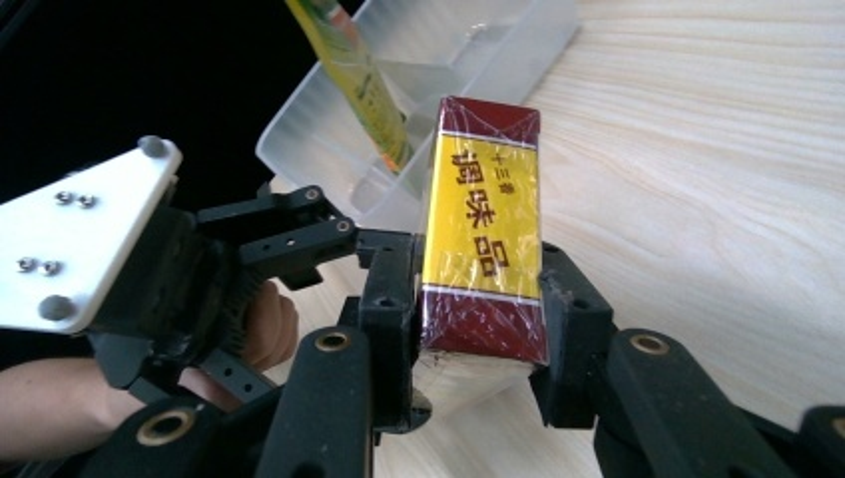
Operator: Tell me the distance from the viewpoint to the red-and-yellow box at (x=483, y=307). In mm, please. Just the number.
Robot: 80
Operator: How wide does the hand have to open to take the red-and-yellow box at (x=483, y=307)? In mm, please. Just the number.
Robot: 23
